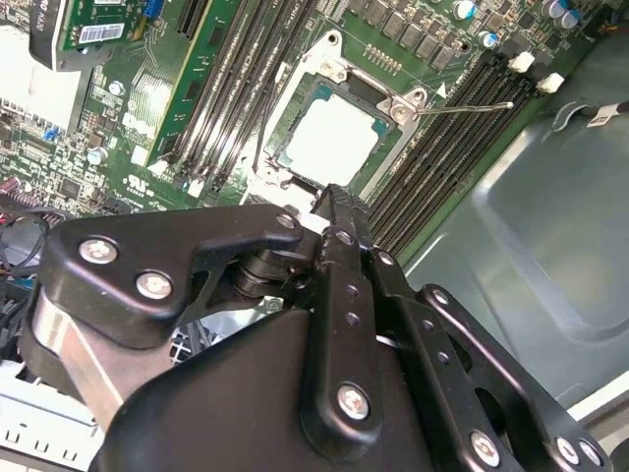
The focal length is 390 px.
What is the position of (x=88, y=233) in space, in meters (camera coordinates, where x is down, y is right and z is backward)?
(0.000, -0.041, -0.071)

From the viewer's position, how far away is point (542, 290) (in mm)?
165

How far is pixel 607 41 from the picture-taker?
0.19m

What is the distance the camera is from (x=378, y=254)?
131mm

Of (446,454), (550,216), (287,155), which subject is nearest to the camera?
(446,454)

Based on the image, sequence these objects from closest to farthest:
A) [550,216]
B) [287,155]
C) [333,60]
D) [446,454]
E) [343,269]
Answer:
[446,454] → [343,269] → [550,216] → [333,60] → [287,155]

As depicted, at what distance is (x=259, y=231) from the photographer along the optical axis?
0.10 meters

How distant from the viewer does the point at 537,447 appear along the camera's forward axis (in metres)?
0.08

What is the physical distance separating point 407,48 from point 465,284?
5.09 inches

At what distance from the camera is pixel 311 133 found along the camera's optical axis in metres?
0.22

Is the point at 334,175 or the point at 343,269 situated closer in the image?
the point at 343,269

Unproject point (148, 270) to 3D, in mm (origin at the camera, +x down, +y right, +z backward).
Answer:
(7, -30, -71)

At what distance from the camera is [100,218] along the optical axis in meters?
0.08

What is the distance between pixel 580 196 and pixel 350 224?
111mm

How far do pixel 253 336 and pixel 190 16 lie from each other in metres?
0.18

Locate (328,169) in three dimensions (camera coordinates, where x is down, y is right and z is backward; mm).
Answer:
(-38, 10, -232)

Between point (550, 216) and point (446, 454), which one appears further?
point (550, 216)

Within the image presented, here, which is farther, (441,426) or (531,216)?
(531,216)

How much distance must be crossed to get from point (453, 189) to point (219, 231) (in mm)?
185

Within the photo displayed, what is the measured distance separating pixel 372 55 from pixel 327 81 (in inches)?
1.07

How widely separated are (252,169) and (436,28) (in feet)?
0.42

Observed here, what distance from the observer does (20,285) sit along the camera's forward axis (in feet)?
0.78

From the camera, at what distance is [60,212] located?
0.26 meters
